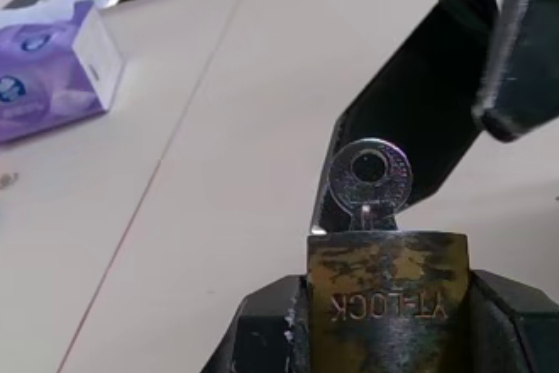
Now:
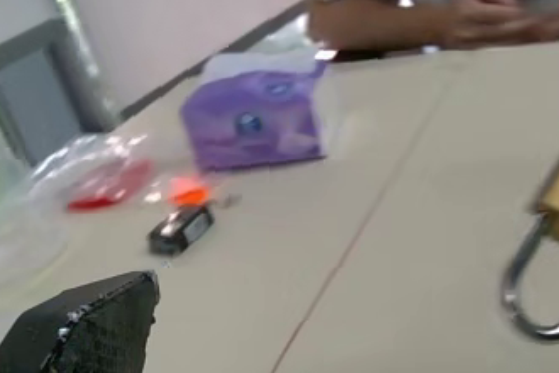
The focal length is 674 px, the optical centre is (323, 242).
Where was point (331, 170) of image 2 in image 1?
[114, 124]
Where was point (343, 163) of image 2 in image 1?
[127, 114]
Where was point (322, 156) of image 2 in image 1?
[104, 111]
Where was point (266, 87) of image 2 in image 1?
[22, 44]
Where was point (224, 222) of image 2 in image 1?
[1, 207]
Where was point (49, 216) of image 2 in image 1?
out of view
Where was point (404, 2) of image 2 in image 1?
out of view
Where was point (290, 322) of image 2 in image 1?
[77, 307]
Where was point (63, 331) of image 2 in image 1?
on the gripper
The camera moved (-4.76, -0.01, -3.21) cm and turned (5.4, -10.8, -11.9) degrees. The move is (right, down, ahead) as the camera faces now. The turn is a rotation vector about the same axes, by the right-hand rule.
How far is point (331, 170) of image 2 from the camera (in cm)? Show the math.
In image 1: (114, 124)
Lens distortion: small
With the camera's turn undone = (114, 124) rotated by (-5.4, 10.8, 11.9) degrees = (269, 166)
Shift in x = 269 − 331 = -62 px
Pixels from centre = 269 − 323 = -54 px
Depth = (focal length × move right − pixels from centre × move ahead) ÷ shift = (674 × (-4.76) − (-54) × (-3.21)) ÷ (-62) = (-3208.24 − 173.34) ÷ (-62) = -3381.58 ÷ (-62) = 54.5 cm
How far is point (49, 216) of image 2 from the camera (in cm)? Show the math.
In image 1: out of view, so can't triangulate
Estimated depth ≈ 59.8 cm
